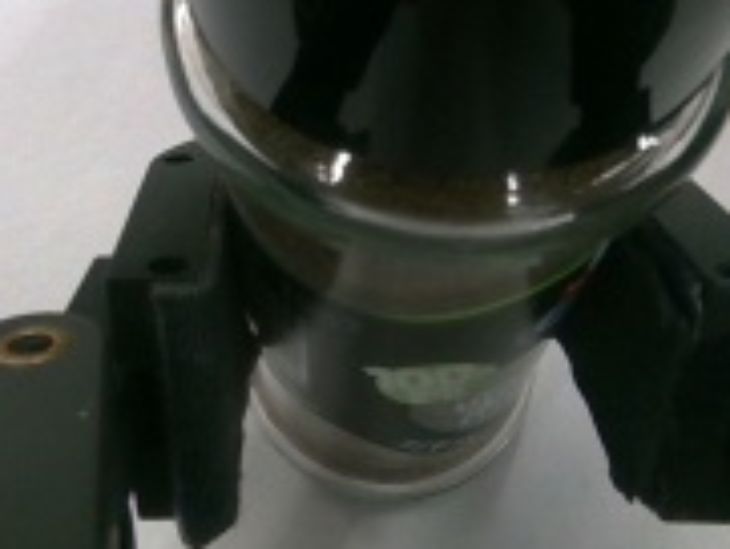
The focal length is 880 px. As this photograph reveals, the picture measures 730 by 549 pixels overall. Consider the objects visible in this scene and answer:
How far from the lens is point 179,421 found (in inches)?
2.79

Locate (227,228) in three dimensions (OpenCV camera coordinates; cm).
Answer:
(-1.2, -0.4, 7.9)

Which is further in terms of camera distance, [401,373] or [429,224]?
[401,373]

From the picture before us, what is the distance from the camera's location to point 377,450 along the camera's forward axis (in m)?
0.099

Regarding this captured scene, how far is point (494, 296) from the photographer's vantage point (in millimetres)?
65

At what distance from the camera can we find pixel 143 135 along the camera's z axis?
15.3 cm

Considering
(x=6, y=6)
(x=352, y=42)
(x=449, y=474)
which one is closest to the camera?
(x=352, y=42)

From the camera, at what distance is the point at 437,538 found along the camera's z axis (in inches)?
4.80

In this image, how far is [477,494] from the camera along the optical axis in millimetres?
125

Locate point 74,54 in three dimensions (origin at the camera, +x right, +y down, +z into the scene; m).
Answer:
(-0.053, -0.040, 0.161)

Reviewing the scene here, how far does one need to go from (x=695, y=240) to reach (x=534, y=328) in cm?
1.6

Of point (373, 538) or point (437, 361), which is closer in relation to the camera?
point (437, 361)

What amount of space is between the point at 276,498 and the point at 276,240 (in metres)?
0.067

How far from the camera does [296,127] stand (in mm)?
54

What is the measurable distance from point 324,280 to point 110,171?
0.309 feet

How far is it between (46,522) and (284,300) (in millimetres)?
32

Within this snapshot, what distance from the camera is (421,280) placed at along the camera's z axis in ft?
0.201

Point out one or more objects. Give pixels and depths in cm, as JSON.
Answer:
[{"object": "jar", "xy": [445, 215], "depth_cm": 5.4}]
